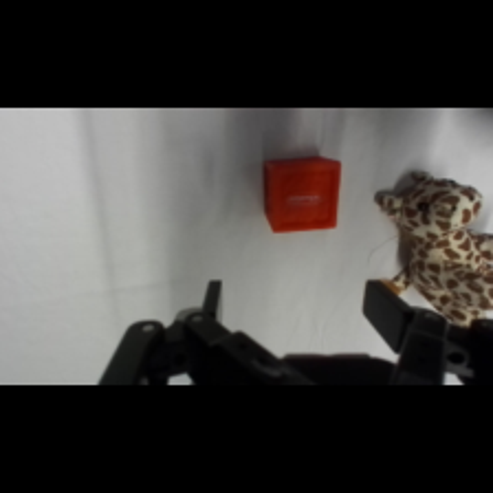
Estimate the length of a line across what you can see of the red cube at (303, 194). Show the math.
Physical size ≈ 5.9 cm
Endpoints: (265, 194), (337, 194)
Apparent size = 337 − 265 = 72 px
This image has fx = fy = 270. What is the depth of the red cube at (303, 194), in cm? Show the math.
Depth = focal length × physical size ÷ apparent size = 270 × 5.9 ÷ 72 = 22.1 cm
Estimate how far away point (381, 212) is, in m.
0.28
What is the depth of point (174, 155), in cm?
24.9
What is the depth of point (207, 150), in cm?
24.8
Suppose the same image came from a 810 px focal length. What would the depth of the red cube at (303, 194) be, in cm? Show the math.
Depth = focal length × physical size ÷ apparent size = 810 × 5.9 ÷ 72 = 66.4 cm
